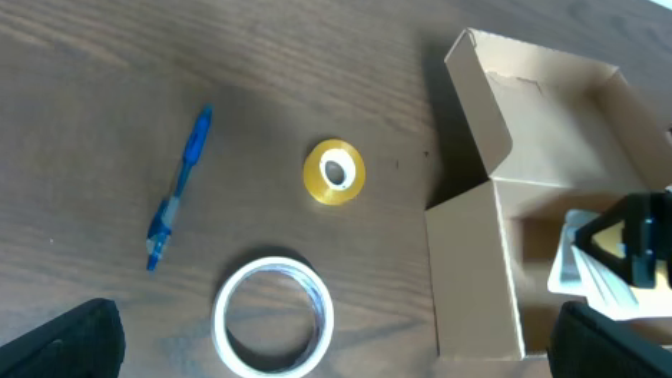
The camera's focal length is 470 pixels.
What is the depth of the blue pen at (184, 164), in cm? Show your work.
Real size ≈ 14.1 cm
Opposite edges: (146, 267), (206, 105)
Size in pixels = √((206 − 146)² + (267 − 105)²) = 173 px
Depth = focal length × real size ÷ size in pixels = 470 × 14.1 ÷ 173 = 38.3 cm
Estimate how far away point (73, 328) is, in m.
0.08
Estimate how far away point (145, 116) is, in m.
0.38
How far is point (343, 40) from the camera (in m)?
0.49
